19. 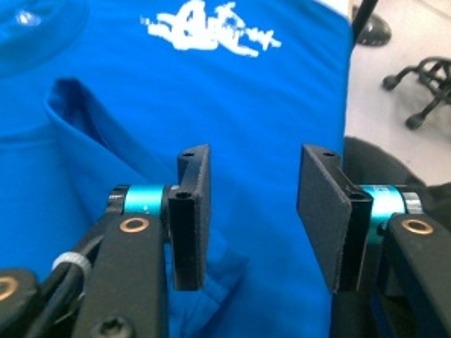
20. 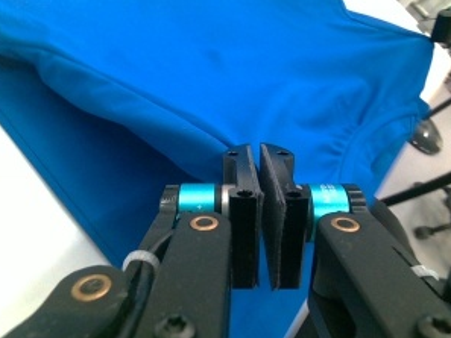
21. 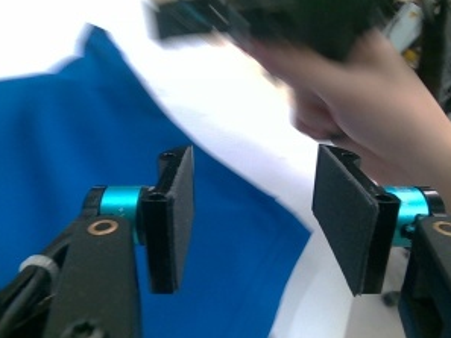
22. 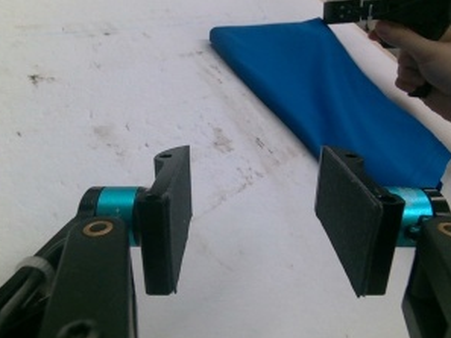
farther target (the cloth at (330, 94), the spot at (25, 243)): the cloth at (330, 94)
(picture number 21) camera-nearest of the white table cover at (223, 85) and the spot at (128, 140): the spot at (128, 140)
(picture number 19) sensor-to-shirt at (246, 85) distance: 0.206 meters
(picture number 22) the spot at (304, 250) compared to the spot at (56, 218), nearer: the spot at (56, 218)
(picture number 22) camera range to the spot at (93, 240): 0.065 meters
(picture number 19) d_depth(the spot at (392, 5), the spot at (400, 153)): 0.758 meters
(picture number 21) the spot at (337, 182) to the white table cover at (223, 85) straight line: 0.279 meters
